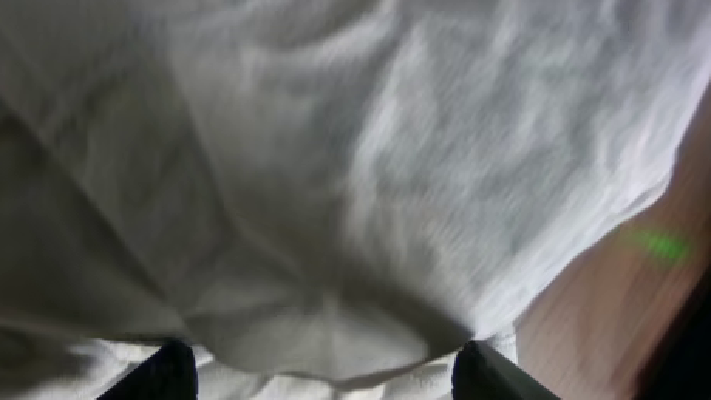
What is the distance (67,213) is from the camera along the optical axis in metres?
0.11

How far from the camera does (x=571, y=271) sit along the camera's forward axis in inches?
9.06

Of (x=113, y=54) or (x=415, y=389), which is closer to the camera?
(x=113, y=54)

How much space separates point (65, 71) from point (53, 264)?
1.73 inches

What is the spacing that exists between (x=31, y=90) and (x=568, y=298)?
0.22 metres

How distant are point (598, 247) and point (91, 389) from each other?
0.698 feet

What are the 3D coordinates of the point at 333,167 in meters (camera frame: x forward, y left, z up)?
(0.137, 0.006, 0.009)

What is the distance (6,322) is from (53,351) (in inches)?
0.48

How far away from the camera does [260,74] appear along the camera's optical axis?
12.5cm

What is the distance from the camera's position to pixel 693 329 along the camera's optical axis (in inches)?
11.75

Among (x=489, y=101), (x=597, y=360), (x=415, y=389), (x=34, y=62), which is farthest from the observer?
(x=597, y=360)

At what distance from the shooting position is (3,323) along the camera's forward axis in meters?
0.11

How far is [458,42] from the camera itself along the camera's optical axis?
0.15m

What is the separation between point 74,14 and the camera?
103mm

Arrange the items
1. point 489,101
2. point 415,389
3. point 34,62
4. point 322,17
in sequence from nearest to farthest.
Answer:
point 34,62 < point 322,17 < point 489,101 < point 415,389

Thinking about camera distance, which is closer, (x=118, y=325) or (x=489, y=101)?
(x=118, y=325)

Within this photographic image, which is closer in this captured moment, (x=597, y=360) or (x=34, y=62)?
(x=34, y=62)

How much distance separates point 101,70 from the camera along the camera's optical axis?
4.20 inches

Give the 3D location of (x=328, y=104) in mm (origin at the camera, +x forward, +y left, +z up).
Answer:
(135, 7, 26)

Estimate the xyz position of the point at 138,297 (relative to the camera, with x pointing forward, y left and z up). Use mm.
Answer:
(119, 53, -24)

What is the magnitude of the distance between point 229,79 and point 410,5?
59 millimetres

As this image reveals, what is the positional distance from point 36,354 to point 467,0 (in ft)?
0.50

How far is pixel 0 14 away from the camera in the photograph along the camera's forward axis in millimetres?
98
